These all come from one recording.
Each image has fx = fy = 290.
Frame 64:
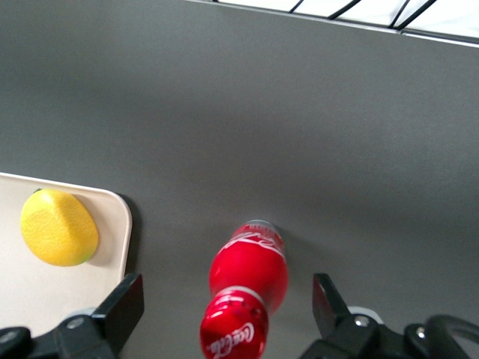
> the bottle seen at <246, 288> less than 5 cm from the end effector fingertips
yes
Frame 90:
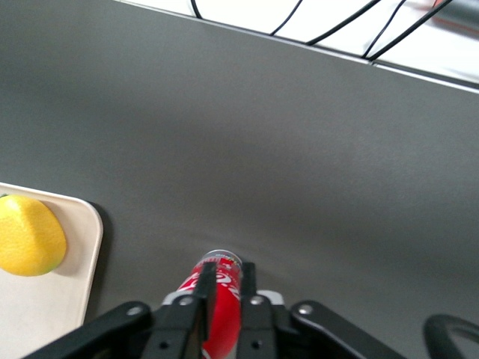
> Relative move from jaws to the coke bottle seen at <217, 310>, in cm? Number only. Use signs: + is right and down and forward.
(-0.4, +1.7, -0.3)
